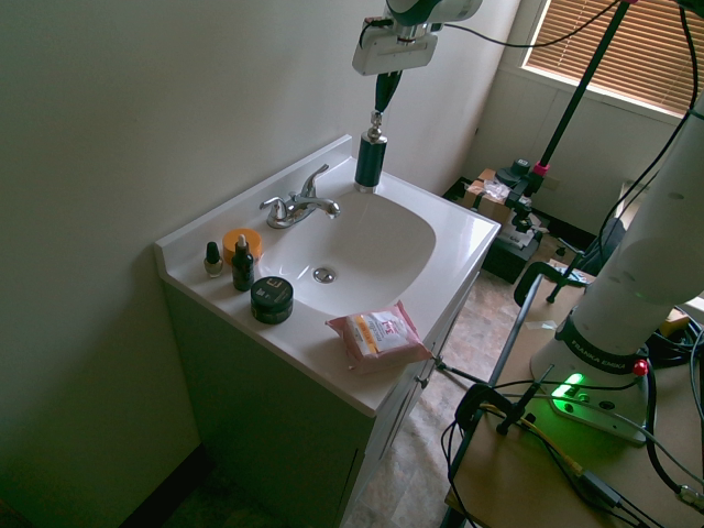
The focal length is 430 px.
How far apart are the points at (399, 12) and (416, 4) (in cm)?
3.3
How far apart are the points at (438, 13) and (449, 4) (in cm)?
2.1
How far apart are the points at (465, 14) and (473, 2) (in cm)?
2.2
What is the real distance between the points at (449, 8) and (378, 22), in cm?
15.1
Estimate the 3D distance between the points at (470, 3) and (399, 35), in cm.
15.3
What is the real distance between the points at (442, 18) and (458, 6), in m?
0.03
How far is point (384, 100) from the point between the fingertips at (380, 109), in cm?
3.1
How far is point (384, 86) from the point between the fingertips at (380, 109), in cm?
6.5
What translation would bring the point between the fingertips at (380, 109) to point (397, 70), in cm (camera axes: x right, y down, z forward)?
3.2, -5.7, -6.7
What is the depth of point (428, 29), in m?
0.84
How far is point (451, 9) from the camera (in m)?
0.70
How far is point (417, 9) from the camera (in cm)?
66.9
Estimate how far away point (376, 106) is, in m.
0.97
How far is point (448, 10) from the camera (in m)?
0.70
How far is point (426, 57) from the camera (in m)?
0.93
